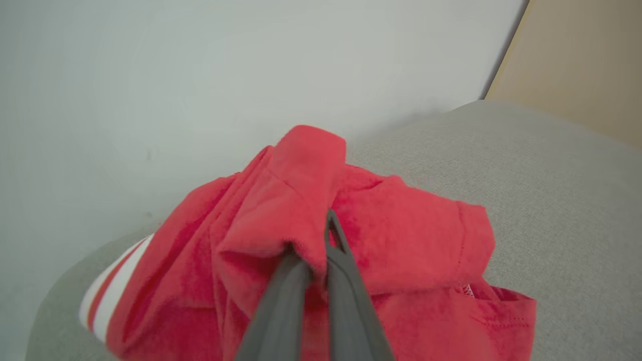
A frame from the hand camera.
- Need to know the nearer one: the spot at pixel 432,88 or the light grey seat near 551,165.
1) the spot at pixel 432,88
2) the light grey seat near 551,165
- 2) the light grey seat near 551,165
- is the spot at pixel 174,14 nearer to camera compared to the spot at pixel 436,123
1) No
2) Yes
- 2) Yes
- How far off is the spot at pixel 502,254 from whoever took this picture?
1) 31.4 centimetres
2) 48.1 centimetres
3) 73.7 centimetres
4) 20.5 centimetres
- 4) 20.5 centimetres
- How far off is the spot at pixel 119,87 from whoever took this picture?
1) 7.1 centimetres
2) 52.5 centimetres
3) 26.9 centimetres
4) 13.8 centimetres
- 3) 26.9 centimetres
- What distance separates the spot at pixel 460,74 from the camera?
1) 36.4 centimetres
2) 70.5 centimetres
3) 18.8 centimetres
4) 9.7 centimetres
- 2) 70.5 centimetres
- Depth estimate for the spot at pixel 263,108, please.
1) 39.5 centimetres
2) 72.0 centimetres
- 1) 39.5 centimetres
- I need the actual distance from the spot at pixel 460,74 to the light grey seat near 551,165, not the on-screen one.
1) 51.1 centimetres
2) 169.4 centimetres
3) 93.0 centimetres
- 1) 51.1 centimetres
